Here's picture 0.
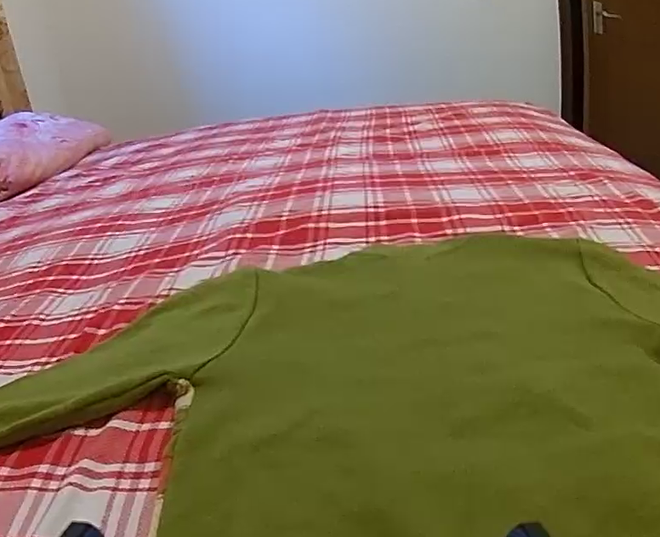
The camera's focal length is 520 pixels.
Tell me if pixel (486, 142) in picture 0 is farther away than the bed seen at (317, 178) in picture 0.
Yes
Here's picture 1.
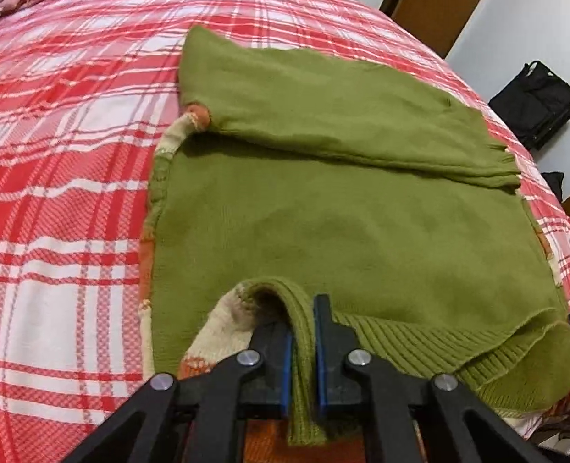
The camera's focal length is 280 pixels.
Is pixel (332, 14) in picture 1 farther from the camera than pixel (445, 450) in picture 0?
Yes
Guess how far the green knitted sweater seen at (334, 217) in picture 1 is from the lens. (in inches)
About 6.6 inches
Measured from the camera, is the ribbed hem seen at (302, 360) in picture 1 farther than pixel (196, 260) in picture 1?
No
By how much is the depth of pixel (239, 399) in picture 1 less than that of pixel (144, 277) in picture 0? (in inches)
20.9 inches
